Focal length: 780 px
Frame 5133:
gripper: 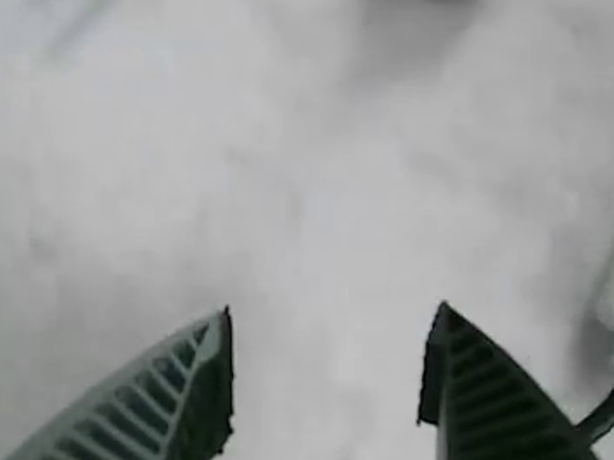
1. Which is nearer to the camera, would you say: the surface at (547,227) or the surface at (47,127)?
The surface at (547,227)
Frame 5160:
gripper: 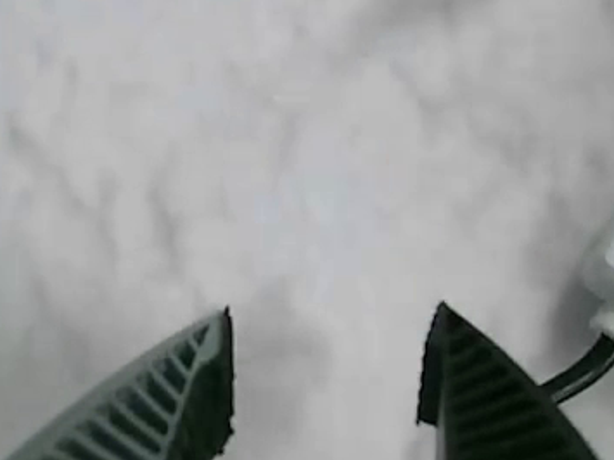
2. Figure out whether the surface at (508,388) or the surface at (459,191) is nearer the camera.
The surface at (508,388)
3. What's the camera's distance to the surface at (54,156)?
201 mm
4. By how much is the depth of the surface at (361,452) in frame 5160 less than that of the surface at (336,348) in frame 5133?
26 mm
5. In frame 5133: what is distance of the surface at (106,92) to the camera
210 mm
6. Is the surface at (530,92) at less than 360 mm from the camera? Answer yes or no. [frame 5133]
Yes
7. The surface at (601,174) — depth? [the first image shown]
181 mm
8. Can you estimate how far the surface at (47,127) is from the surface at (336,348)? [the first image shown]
100 mm
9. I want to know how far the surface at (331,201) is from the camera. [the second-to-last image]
195 mm
